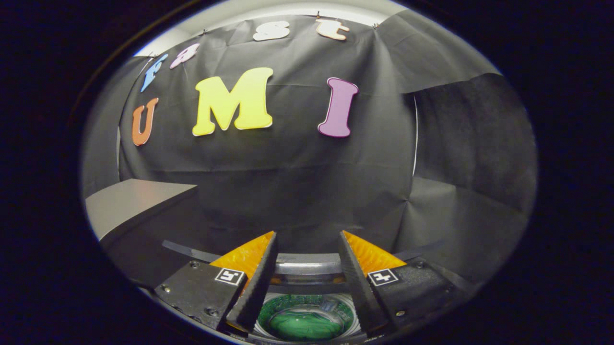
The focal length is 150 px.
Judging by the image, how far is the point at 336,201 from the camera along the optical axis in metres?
0.72

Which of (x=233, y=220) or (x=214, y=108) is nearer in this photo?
(x=214, y=108)

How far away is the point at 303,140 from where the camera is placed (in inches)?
23.63

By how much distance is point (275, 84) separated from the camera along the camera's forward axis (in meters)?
0.49

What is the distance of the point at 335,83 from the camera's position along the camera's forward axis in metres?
0.53

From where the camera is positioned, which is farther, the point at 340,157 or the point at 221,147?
the point at 340,157

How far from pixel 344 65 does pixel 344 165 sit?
53.0 centimetres

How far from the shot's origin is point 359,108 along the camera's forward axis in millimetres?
596

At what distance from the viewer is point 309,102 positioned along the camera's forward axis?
0.54m

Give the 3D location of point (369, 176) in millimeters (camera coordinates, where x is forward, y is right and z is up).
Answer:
(659, 260, -8)

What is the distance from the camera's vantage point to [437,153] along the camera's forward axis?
0.43 meters

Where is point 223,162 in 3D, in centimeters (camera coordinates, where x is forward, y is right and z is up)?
(56.2, -36.3, 5.8)

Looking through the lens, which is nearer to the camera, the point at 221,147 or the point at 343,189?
the point at 221,147

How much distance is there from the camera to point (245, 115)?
19.93 inches

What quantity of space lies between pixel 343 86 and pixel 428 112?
14.70 inches

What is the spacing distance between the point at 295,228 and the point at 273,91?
0.72 m

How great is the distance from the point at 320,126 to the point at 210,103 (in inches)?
18.90
